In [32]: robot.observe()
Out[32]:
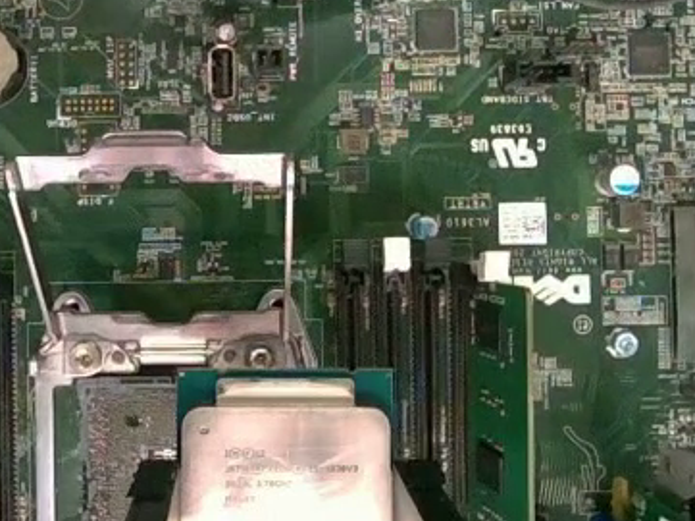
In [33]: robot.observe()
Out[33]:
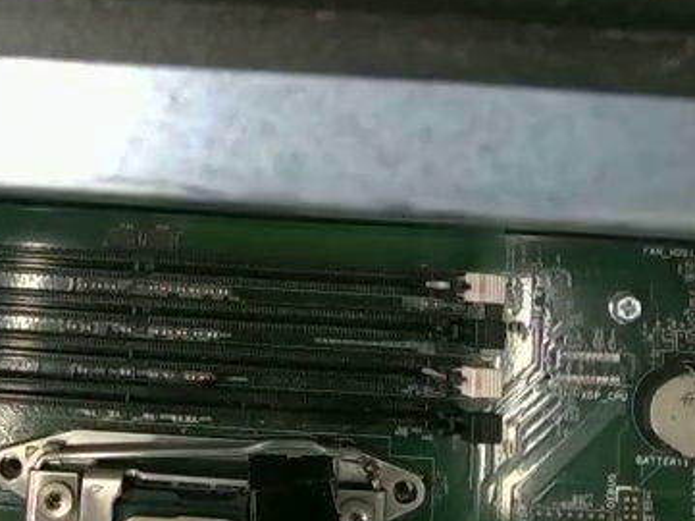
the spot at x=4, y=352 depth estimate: 6.9 inches
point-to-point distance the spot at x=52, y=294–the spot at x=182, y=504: 2.3 inches
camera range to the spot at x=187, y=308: 7.1 inches
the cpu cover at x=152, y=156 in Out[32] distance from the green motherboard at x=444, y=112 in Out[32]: 3.1 inches
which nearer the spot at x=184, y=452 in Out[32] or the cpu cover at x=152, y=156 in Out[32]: The spot at x=184, y=452 in Out[32]
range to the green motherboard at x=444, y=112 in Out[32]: 8.3 inches
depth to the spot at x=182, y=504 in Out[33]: 7.0 inches
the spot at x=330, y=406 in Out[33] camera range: 7.3 inches
